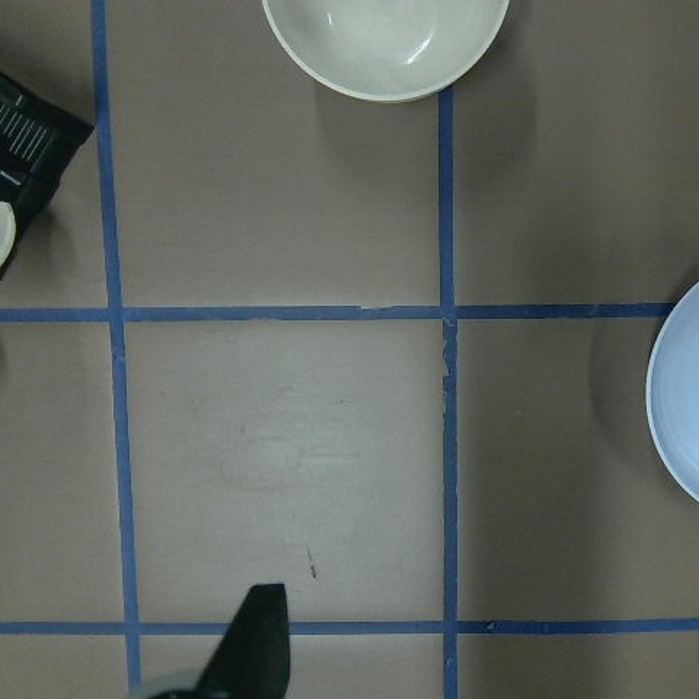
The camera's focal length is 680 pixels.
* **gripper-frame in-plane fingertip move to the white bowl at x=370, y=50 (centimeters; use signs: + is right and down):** -6, -23
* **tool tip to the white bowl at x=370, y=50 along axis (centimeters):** 32
